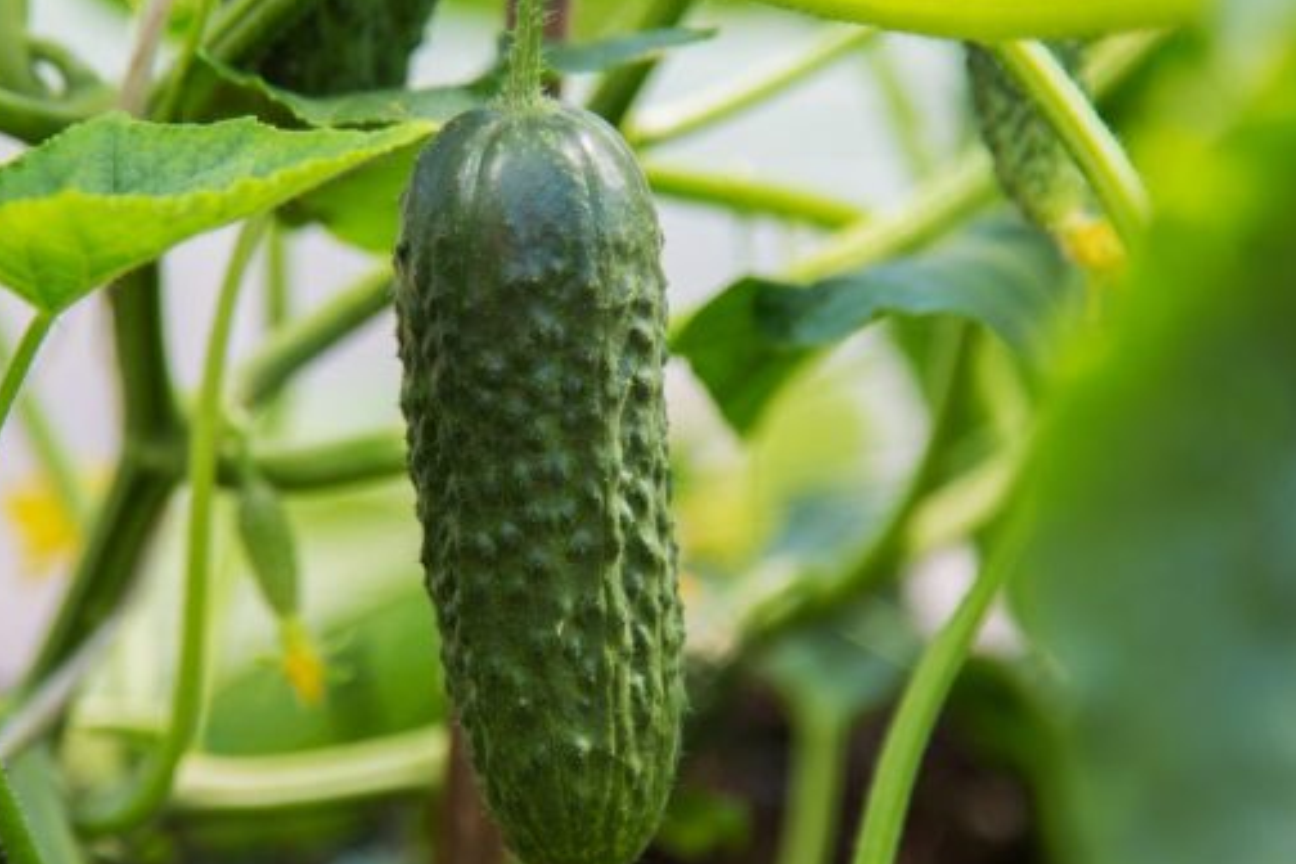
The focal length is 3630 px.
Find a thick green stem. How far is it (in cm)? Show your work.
Position in the image: (196, 567)
Endpoints: (140, 824), (248, 222)
Size in pixels = sqrt((248 - 140)^2 + (824 - 222)^2) = 612 px
True size: about 10.2 cm
Distance from the camera = focal length * true size / size in pixels = 3630 * 10.2 / 612 = 60.5 cm
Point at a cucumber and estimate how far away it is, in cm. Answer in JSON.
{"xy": [543, 479], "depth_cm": 48.0}
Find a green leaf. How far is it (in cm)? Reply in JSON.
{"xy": [129, 196], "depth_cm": 44.6}
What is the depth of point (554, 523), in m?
0.480
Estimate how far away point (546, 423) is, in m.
0.479
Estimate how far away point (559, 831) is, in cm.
48.6
